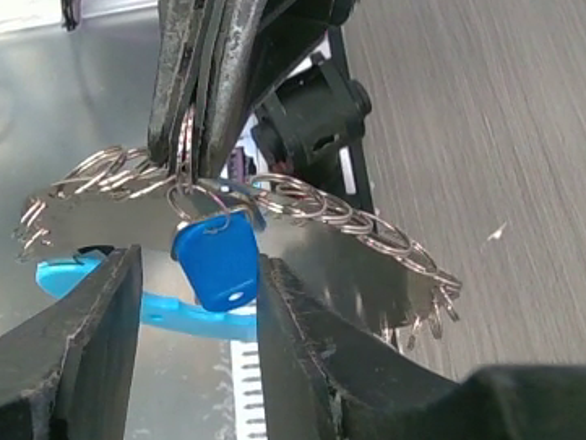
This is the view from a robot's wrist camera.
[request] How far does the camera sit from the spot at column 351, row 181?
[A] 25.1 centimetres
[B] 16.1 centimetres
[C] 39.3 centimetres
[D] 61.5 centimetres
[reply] D
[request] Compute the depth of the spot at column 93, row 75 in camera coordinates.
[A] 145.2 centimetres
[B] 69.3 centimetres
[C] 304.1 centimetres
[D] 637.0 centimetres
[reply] B
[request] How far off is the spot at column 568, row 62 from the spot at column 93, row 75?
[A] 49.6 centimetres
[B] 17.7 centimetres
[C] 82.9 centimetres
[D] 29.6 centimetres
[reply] A
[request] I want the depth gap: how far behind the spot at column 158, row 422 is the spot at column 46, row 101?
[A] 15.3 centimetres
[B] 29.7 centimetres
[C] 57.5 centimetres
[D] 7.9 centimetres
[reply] A
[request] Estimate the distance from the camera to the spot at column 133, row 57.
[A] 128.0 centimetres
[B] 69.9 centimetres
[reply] B
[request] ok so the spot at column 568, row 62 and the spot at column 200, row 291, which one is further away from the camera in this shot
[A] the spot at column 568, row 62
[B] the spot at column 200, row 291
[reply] A
